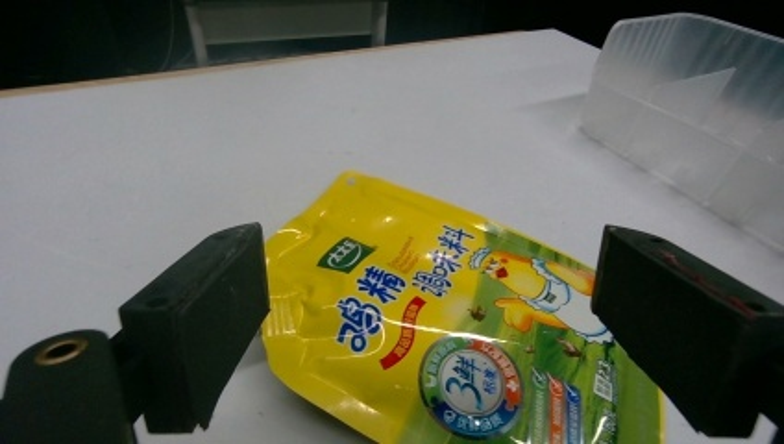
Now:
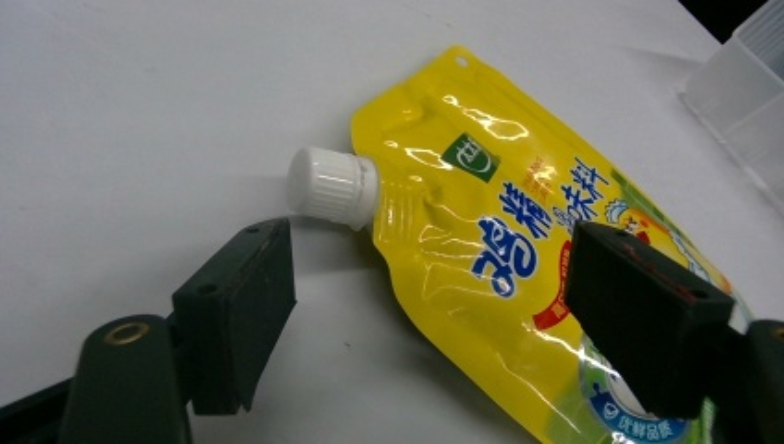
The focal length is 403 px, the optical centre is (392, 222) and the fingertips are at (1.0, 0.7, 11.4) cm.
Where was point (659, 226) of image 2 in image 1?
[520, 258]
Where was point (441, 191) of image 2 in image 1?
[313, 290]
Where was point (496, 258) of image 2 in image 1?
[353, 325]
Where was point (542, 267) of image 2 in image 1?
[386, 323]
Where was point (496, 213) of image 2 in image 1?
[352, 294]
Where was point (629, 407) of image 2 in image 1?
[463, 409]
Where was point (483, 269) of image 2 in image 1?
[345, 336]
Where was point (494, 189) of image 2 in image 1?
[354, 276]
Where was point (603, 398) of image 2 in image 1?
[442, 408]
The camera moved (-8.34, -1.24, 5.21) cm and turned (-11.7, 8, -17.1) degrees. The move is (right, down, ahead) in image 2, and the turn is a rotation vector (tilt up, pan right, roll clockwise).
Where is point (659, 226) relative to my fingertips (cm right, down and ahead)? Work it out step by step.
Same point in image 1: (520, 258)
Lens distortion: small
Without the rotation = (520, 258) rotated by (11.7, -8, 17.1) degrees = (457, 203)
Parallax in x = 457 - 659 = -202 px
Pixels from centre = 457 - 392 = 65 px
Depth = (focal length · move right - pixels from centre · move ahead) / parallax = (403 · (-8.34) - 65 · 5.21) / (-202) = (-3361.02 - 338.65) / (-202) = -3699.67 / (-202) = 18.3 cm
Right of the camera = (x - centre x) · depth / focal length = (659 - 392) · 18.3 / 403 = 12.1 cm
Down from the camera = (y - centre y) · depth / focal length = (226 - 222) · 18.3 / 403 = 0.2 cm
Offset = (right, down, depth) - fingertips = (12.1, 0.2, 18.3) - (1.0, 0.7, 11.4) = (11.1, -0.5, 6.9) cm
Is that point where the fingertips would close? no
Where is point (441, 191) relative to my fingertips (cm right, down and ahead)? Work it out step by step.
Same point in image 1: (313, 290)
Lens distortion: small
Without the rotation = (313, 290) rotated by (11.7, -8, 17.1) degrees = (249, 174)
Parallax in x = 249 - 441 = -192 px
Pixels from centre = 249 - 392 = -143 px
Depth = (focal length · move right - pixels from centre · move ahead) / parallax = (403 · (-8.34) - (-143) · 5.21) / (-192) = (-3361.02 - (-745.03)) / (-192) = -2615.99 / (-192) = 13.6 cm
Right of the camera = (x - centre x) · depth / focal length = (441 - 392) · 13.6 / 403 = 1.7 cm
Down from the camera = (y - centre y) · depth / focal length = (191 - 222) · 13.6 / 403 = -1.0 cm
Offset = (right, down, depth) - fingertips = (1.7, -1.0, 13.6) - (1.0, 0.7, 11.4) = (0.7, -1.7, 2.2) cm
Is that point where the fingertips would close? no
